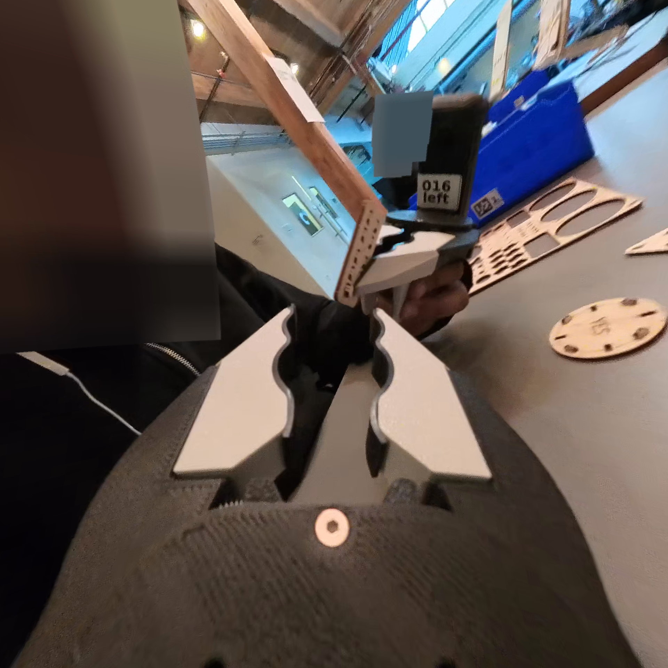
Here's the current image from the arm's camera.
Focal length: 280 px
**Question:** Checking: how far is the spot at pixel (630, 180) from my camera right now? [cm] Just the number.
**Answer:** 27.9

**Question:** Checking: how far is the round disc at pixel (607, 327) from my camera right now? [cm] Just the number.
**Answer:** 16.9

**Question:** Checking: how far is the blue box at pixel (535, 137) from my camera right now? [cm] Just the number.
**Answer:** 38.7

